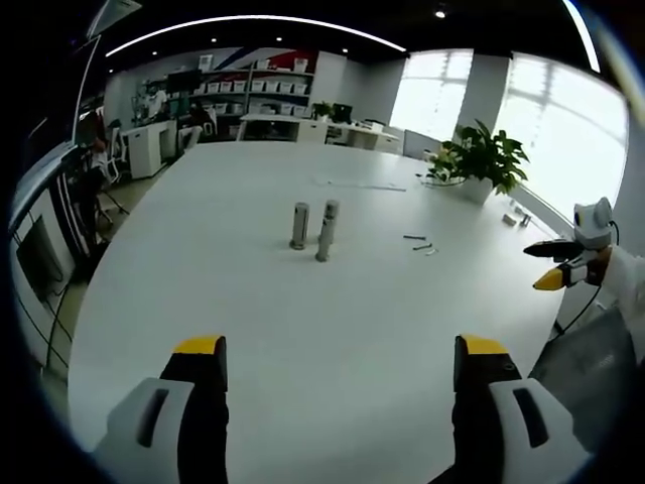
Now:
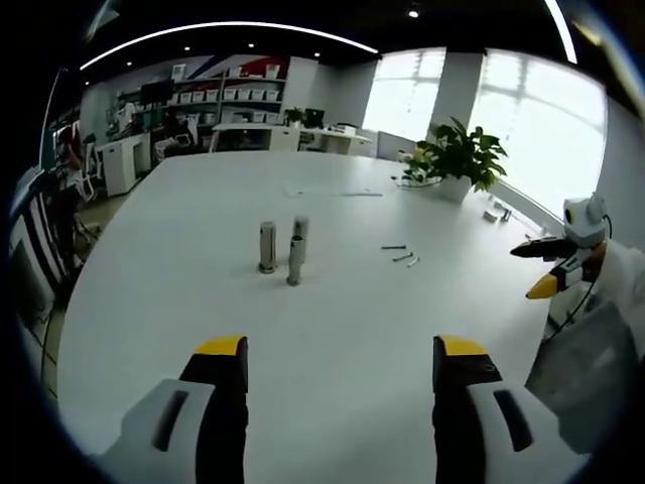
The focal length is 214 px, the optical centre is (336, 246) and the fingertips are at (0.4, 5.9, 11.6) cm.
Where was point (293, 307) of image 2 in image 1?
[321, 282]
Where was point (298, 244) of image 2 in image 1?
[329, 223]
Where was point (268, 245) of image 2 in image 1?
[301, 224]
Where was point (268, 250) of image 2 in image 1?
[300, 229]
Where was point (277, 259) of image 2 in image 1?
[308, 238]
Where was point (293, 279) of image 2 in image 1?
[322, 256]
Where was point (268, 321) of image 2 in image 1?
[296, 294]
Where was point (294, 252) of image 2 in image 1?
[325, 230]
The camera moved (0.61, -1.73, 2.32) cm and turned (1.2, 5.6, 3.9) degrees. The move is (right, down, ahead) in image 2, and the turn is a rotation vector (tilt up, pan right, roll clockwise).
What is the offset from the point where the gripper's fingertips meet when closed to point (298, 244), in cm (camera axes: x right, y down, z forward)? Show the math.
Same point in image 1: (329, 223)
Lens distortion: small
With the camera's turn undone = (329, 223) rotated by (-1.2, -5.6, -3.9) degrees = (307, 229)
Shift in y = 229 - 244 = -15 px
Pixels from centre = 229 - 246 = -17 px
Depth = (focal length × move down - pixels from centre × move ahead) / shift = (214 × (-1.73) - (-17) × 2.32) / (-15) = (-370.22 - (-39.44)) / (-15) = -330.78 / (-15) = 22.1 cm
Right of the camera = (x - centre x) × depth / focal length = (298 - 336) × 22.1 / 214 = -3.9 cm
Down from the camera = (y - centre y) × depth / focal length = (244 - 246) × 22.1 / 214 = -0.2 cm
Offset = (right, down, depth) - fingertips = (-3.9, -0.2, 22.1) - (0.4, 5.9, 11.6) = (-4.3, -6.1, 10.5) cm
Between the fingers? no
